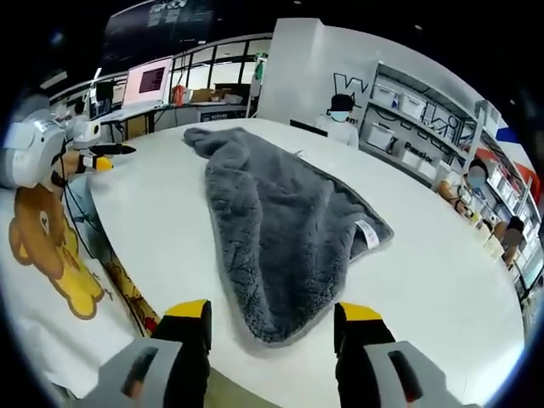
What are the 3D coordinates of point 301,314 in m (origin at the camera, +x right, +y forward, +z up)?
(0.026, 0.148, -0.089)

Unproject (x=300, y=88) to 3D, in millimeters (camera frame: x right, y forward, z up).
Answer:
(407, 2147, 1935)

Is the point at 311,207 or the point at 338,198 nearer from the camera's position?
the point at 311,207

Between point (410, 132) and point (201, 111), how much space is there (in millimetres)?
2873

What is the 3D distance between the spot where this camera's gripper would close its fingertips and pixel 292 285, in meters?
0.05

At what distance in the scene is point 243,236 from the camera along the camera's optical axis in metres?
0.21

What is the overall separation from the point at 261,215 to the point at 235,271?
10.3 centimetres

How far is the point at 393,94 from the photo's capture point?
1353 mm

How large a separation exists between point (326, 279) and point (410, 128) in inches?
108.92

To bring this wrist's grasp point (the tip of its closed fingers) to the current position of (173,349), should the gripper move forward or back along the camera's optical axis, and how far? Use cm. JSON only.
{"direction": "back", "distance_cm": 7.8}

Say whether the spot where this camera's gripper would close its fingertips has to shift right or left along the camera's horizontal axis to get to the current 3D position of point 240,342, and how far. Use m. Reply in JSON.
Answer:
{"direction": "left", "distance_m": 0.041}

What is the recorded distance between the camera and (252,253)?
192mm

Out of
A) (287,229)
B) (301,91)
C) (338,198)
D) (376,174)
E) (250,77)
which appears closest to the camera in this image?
(287,229)

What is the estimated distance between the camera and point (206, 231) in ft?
0.78

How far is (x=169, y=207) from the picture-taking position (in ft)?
0.86

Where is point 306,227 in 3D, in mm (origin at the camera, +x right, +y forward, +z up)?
(46, 246, -13)

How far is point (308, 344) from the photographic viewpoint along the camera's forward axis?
0.458 feet

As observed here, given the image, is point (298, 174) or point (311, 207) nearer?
point (311, 207)

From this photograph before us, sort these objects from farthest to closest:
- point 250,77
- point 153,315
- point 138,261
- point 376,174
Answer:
point 250,77
point 376,174
point 138,261
point 153,315

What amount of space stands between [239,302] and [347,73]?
2.89 meters

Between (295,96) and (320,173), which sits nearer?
(320,173)

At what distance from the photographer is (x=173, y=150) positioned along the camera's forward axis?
1.550ft

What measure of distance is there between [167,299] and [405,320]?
0.953ft

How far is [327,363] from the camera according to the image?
0.405 feet

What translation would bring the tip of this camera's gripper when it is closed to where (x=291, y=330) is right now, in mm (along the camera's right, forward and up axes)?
(5, 9, -44)

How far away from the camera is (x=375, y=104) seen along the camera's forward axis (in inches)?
59.92

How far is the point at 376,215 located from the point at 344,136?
1.47 metres
